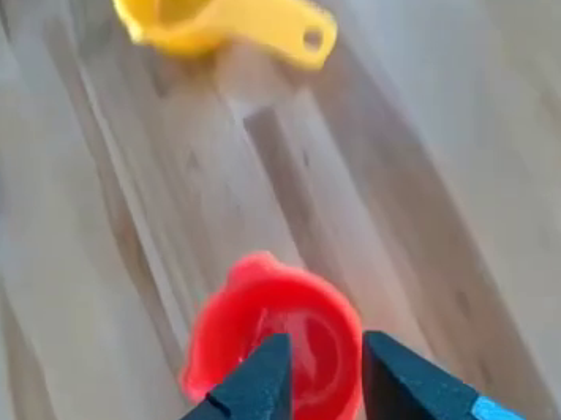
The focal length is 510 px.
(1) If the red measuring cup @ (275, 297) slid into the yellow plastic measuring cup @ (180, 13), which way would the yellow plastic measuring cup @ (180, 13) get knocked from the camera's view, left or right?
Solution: left
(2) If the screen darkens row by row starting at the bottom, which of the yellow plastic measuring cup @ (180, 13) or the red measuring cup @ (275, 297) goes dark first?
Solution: the red measuring cup
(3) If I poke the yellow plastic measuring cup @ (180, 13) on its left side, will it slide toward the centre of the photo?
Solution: yes
